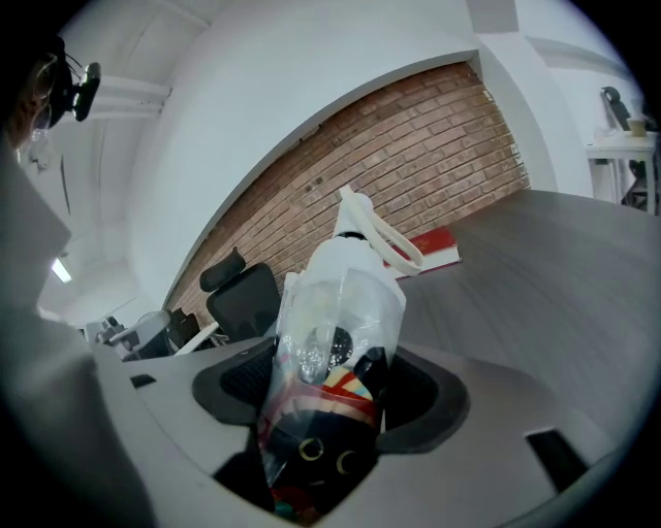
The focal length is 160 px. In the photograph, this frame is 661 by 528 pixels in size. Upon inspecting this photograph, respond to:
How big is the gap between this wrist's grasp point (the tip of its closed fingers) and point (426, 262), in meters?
0.39

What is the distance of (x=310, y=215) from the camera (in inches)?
33.02

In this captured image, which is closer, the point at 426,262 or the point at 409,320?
the point at 409,320

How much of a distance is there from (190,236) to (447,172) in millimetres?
1732

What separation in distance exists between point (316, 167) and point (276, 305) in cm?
79.6

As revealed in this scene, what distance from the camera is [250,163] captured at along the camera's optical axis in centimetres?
66.5

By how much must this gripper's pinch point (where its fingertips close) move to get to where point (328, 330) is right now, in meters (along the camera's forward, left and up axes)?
(-0.047, -0.007, 0.026)

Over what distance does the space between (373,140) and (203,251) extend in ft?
5.12

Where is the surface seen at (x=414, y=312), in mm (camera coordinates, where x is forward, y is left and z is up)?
(301, -182, -106)

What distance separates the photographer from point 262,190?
85.1 centimetres

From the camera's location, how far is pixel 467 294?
0.810 feet

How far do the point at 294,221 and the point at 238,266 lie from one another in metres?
0.42

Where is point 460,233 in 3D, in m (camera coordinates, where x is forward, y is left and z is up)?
(0.440, -0.448, 0.102)

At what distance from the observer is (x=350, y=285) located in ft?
0.21

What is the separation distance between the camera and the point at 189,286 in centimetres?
155.7

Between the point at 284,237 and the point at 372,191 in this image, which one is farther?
the point at 284,237

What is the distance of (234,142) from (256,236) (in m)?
0.58

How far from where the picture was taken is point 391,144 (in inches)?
23.57

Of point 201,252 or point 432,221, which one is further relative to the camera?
point 201,252

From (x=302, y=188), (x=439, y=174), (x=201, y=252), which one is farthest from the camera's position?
(x=201, y=252)

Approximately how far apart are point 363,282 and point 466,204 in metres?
0.90

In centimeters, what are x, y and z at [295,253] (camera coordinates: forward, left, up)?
(95.6, 20.8, 6.3)

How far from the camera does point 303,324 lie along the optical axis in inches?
2.58

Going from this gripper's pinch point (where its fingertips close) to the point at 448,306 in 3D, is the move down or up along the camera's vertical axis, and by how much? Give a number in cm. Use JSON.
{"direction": "down", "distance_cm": 3.2}

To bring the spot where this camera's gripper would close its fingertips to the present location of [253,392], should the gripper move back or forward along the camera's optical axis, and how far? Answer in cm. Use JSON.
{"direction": "back", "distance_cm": 5.0}

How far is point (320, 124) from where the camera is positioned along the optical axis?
62.9 cm

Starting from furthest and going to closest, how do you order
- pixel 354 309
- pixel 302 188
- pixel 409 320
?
pixel 302 188 > pixel 409 320 > pixel 354 309
